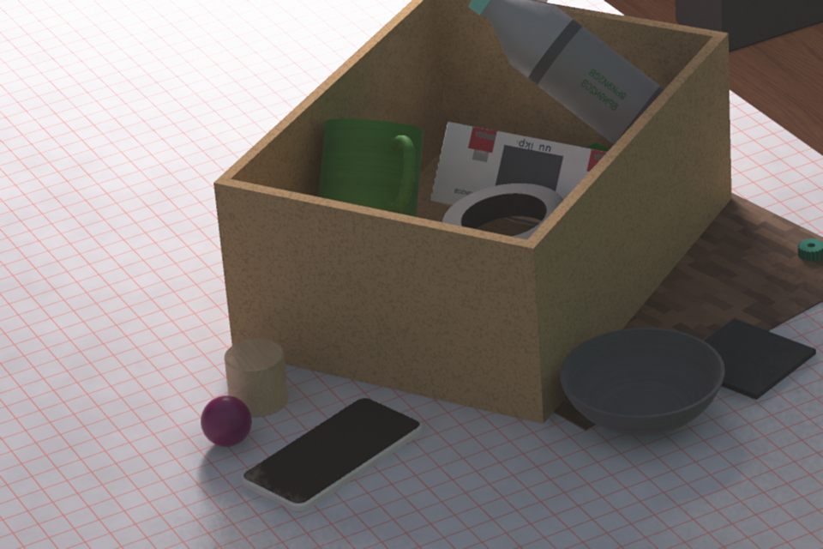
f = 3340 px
the bottle at 571,64–the mug at 372,164 distance (metres):
0.20
lens-to-pixel 246,396 distance (metres):
2.81
the gear at 810,250 depth (metres):
2.97
camera depth of pixel 403,203 (metres):
2.87
depth of the cylinder at 257,376 (metres):
2.80
camera-to-bottle at 571,64 distance (metres):
2.94
pixel 448,106 compared to pixel 476,293, nearer:
pixel 476,293
